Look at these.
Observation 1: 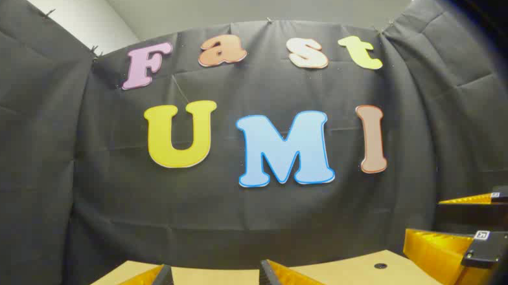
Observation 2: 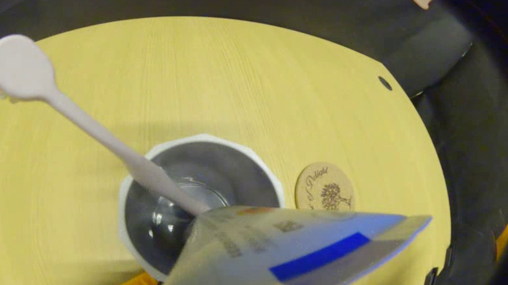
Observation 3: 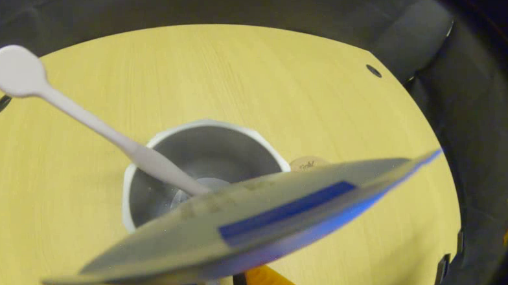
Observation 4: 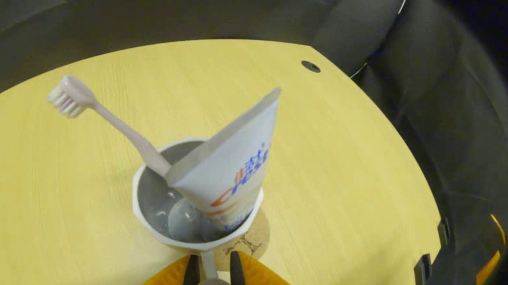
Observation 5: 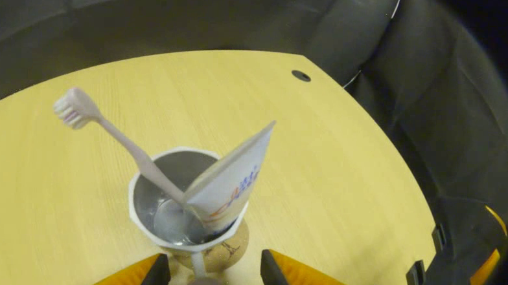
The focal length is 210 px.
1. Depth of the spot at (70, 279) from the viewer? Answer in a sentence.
The depth of the spot at (70, 279) is 11.7 cm.
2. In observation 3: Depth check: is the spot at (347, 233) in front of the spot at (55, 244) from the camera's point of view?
no
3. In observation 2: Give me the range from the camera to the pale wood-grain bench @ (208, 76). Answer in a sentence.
The distance between the lens and the pale wood-grain bench @ (208, 76) is 23.9 cm.
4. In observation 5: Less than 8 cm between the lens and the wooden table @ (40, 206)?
no
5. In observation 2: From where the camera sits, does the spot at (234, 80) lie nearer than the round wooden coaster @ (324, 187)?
no
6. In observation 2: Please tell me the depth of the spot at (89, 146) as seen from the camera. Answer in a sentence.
The depth of the spot at (89, 146) is 15.1 cm.
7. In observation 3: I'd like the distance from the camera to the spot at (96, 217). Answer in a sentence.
The scene depth at the spot at (96, 217) is 13.4 cm.
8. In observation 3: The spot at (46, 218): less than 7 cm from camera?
no
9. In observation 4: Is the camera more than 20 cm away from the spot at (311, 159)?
yes
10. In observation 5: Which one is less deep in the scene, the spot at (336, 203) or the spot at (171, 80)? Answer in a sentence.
The spot at (336, 203) and the spot at (171, 80) differ in depth, and the closer of them is the spot at (336, 203).
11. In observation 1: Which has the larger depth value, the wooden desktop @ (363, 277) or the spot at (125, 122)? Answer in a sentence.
Looking at the wooden desktop @ (363, 277) and the spot at (125, 122), the one further back is the spot at (125, 122).
